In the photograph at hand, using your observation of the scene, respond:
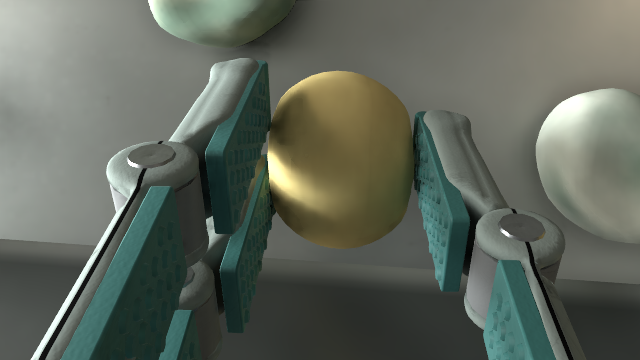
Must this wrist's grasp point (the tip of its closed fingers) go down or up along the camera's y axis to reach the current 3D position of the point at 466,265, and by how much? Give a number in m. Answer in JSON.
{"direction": "down", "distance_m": 0.018}

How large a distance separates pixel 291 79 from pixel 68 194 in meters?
0.087

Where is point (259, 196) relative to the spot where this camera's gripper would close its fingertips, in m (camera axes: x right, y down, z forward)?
(-0.019, 0.005, 0.001)

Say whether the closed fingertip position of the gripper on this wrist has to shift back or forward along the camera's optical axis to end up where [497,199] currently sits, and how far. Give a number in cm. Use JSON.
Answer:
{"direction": "back", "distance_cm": 2.5}

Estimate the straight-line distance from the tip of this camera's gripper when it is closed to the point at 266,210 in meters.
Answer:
0.022

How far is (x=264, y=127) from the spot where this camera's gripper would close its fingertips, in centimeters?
2.3

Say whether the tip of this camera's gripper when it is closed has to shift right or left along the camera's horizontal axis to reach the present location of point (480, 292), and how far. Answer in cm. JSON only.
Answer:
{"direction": "right", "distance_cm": 2.4}

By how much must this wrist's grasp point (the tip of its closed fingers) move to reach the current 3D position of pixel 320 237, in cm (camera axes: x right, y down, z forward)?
(-0.5, 1.5, 0.8)

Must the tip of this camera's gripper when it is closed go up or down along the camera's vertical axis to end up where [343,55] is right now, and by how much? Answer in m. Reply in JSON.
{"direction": "up", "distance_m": 0.039}

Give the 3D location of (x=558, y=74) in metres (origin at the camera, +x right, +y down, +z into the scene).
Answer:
(0.073, -0.032, 0.173)

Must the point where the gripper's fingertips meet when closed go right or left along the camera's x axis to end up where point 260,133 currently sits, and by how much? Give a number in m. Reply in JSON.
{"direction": "left", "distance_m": 0.019}

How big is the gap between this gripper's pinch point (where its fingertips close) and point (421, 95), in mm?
59

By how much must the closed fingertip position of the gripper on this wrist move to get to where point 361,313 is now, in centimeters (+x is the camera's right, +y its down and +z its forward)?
(0.7, 4.1, 3.6)

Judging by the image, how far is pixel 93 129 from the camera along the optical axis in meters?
0.193

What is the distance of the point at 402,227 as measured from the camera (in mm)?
180

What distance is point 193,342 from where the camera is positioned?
9.9cm

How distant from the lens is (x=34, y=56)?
0.195 metres

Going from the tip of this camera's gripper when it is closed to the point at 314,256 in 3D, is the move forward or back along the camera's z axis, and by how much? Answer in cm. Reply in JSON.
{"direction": "forward", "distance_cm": 5.1}

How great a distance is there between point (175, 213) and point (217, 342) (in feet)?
0.121

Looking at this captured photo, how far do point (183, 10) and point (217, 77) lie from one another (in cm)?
5.1
